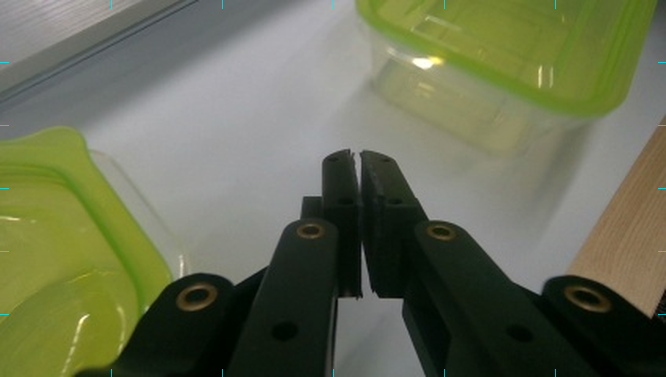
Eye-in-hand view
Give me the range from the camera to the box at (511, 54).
20.6 cm

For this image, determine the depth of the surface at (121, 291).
13.4 cm

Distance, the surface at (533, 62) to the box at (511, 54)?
1.3 cm

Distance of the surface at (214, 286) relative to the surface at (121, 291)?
9.5 cm

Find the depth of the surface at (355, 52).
20.1 cm

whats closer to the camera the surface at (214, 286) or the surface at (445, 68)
The surface at (214, 286)

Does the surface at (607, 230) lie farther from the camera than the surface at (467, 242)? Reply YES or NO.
YES

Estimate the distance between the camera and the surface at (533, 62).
20.3 cm

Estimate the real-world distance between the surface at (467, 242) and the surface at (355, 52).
15.8 cm

